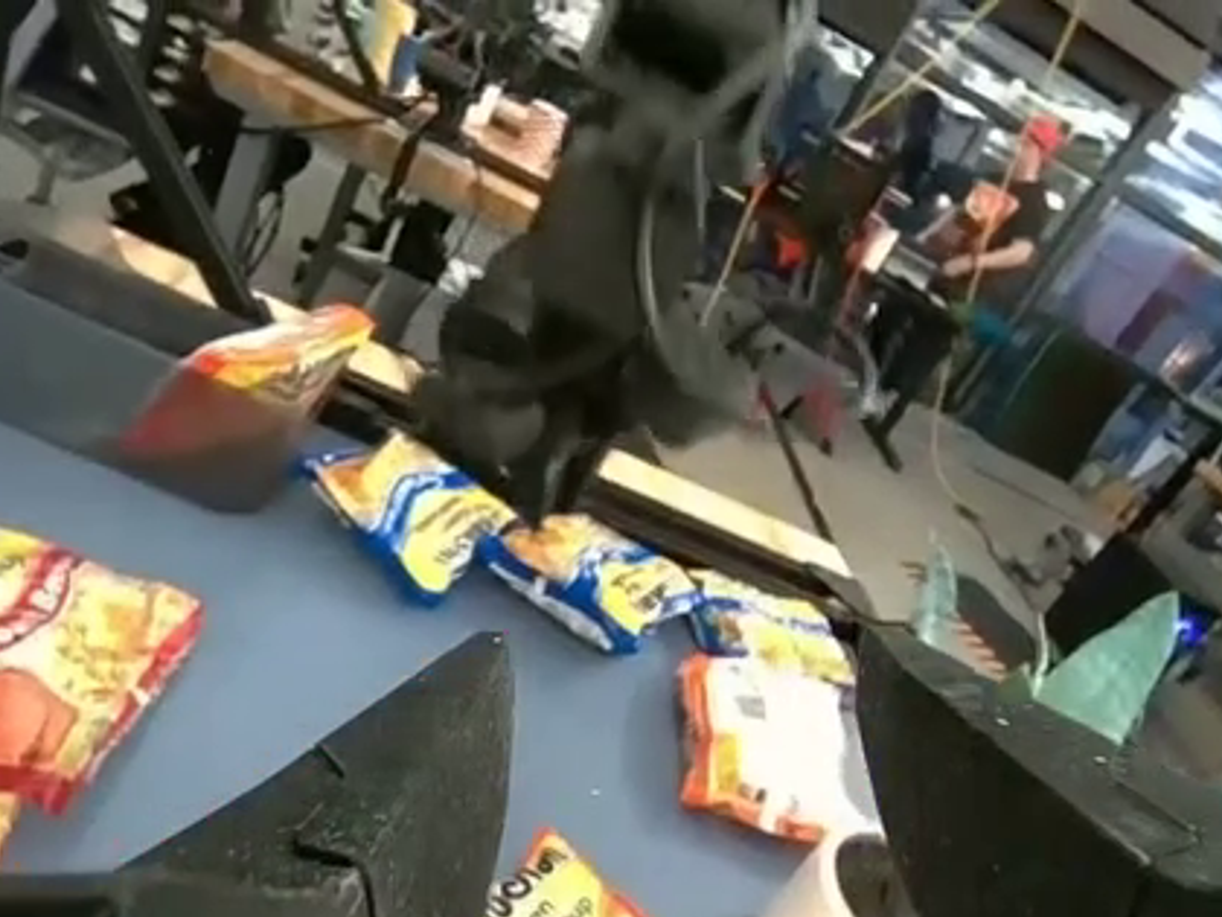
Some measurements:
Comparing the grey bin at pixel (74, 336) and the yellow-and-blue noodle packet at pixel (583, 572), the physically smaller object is the yellow-and-blue noodle packet.
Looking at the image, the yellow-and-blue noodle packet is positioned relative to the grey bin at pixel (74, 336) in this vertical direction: down.
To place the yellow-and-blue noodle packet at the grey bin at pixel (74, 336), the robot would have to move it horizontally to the left in the image.
